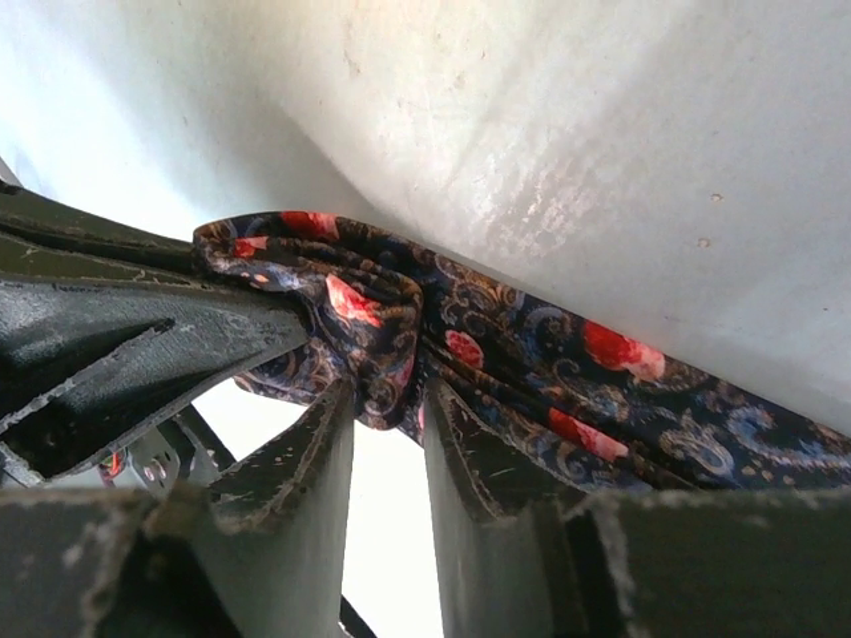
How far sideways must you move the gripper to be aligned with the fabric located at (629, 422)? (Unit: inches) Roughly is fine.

2 inches right.

